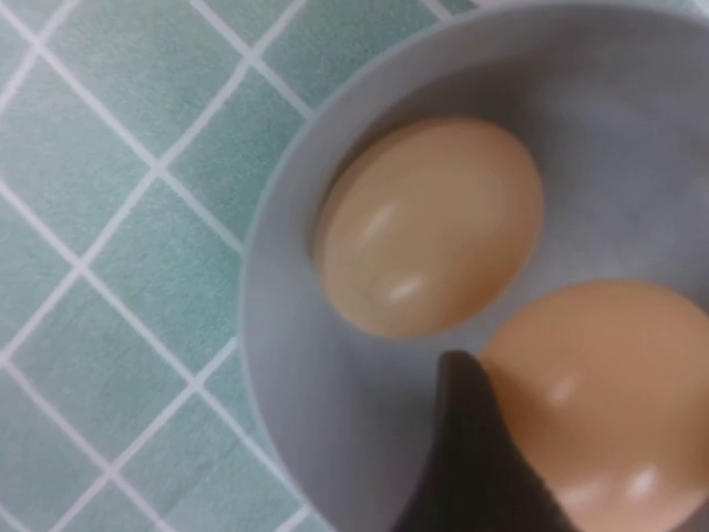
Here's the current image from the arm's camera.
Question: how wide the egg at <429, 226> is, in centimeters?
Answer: The estimated width of the egg at <429, 226> is 5.7 centimeters.

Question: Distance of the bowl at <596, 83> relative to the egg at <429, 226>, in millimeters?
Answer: The distance separating the egg at <429, 226> and the bowl at <596, 83> is roughly 53 millimeters.

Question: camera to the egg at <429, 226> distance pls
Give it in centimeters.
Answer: The range from the camera to the egg at <429, 226> is 15.1 centimeters.

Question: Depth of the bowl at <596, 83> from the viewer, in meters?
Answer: The camera is separated from the bowl at <596, 83> by 0.159 meters.

